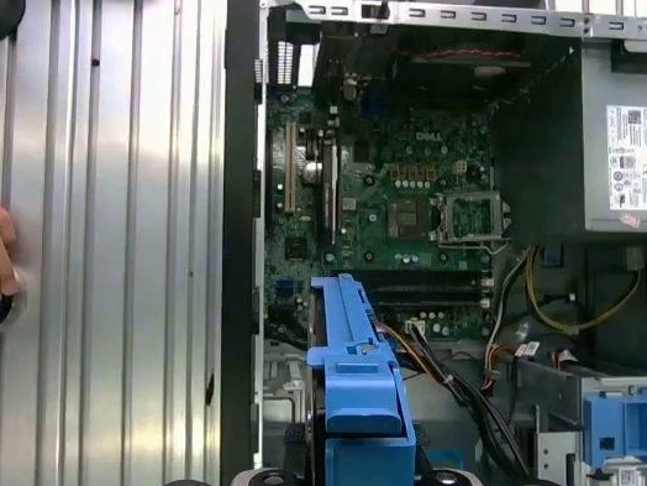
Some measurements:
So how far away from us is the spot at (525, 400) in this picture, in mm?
Approximately 418 millimetres
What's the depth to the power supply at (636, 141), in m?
Approximately 0.364 metres
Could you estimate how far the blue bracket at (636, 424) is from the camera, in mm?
Approximately 338 millimetres
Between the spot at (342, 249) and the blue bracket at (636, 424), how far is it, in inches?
Approximately 10.8 inches
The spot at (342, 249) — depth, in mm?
Approximately 479 millimetres
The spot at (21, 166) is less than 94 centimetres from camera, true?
Yes
